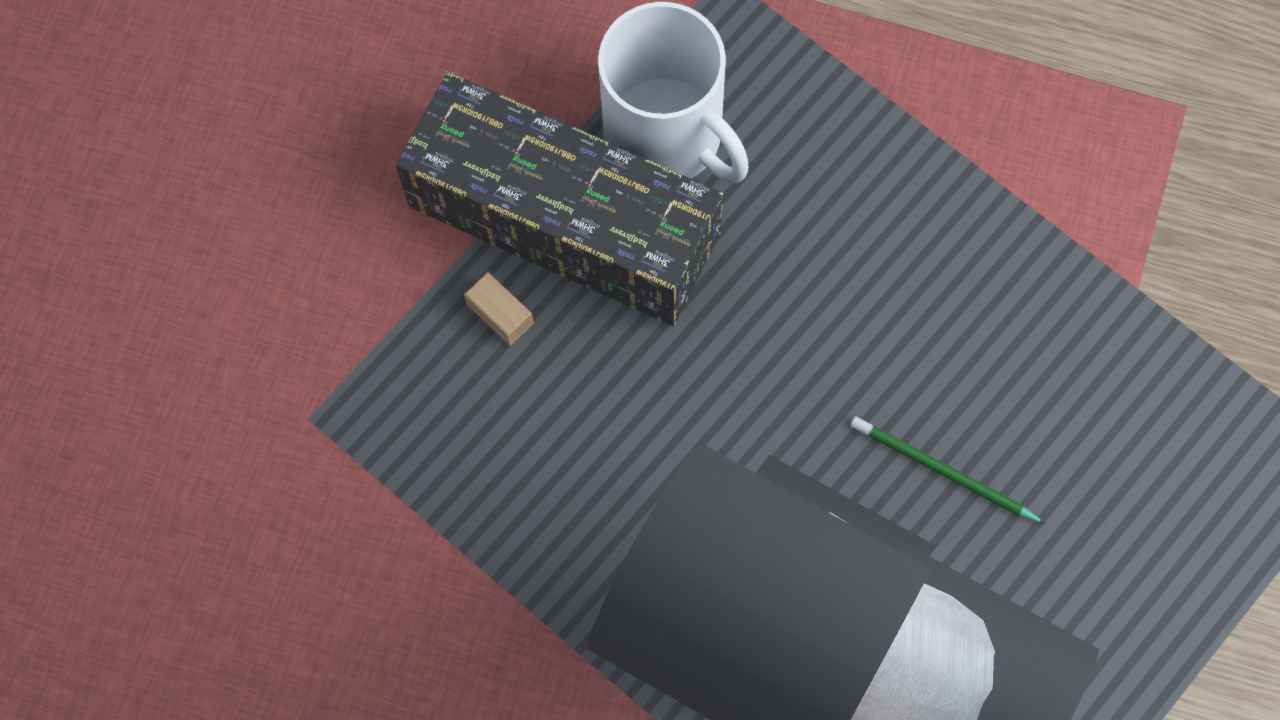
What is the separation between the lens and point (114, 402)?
1.361 m

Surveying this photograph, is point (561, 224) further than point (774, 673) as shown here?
Yes

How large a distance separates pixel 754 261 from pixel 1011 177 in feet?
0.591

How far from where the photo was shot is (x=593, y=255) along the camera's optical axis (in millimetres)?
1308

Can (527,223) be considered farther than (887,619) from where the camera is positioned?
Yes

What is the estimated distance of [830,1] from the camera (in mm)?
2468

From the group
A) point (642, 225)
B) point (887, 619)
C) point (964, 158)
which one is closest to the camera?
point (887, 619)

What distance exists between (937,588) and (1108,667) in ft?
1.276

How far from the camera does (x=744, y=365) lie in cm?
136.1

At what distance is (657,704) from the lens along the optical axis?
1299mm

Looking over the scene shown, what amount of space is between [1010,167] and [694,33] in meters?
0.234

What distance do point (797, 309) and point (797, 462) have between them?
0.102 metres

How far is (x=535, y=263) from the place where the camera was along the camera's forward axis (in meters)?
1.381

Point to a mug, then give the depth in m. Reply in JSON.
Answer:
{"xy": [666, 79], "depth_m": 1.415}

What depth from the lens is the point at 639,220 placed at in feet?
4.303

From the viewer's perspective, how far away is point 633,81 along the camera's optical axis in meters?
1.407

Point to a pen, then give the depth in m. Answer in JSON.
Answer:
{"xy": [943, 469], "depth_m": 1.332}

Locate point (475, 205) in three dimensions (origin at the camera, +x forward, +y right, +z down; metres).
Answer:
(1.325, -0.103, -0.097)

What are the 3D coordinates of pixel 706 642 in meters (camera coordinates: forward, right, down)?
(0.798, 0.025, 0.106)
